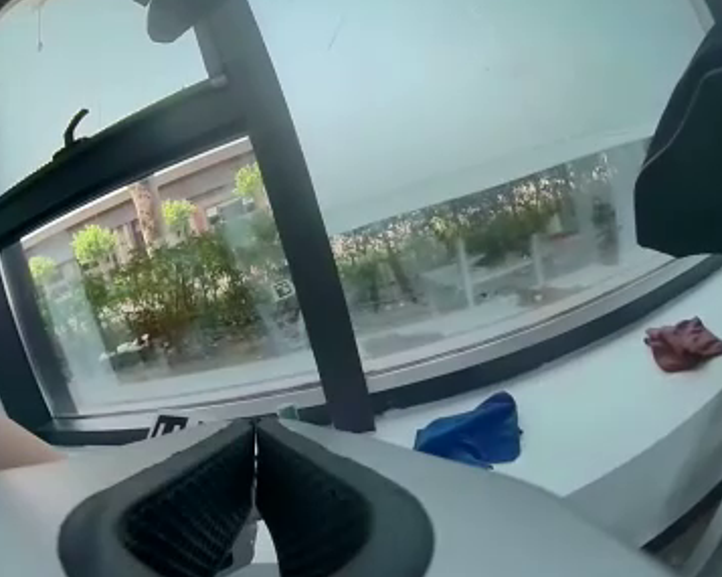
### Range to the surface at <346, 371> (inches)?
~21.0 inches

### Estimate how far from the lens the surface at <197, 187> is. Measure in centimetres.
~52.9 centimetres

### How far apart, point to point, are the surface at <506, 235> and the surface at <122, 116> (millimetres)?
~840 millimetres

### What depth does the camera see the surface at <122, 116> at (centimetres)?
~43.6 centimetres

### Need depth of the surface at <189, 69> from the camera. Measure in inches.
~17.5 inches

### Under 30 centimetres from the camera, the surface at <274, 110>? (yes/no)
no

